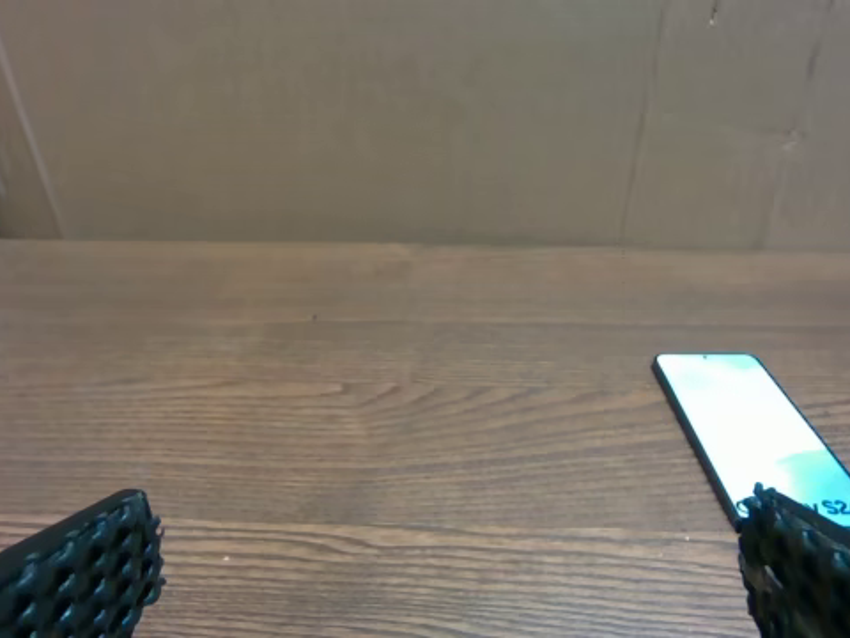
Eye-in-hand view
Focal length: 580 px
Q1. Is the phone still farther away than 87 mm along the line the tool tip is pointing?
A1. Yes.

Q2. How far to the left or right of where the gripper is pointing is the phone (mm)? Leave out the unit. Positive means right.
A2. 193

